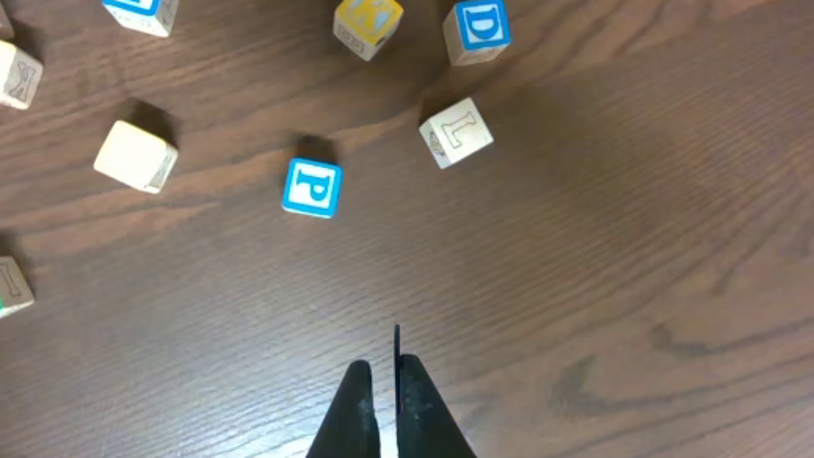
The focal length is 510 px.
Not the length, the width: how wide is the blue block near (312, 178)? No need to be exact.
3 cm
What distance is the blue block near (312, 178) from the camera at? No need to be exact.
29 cm
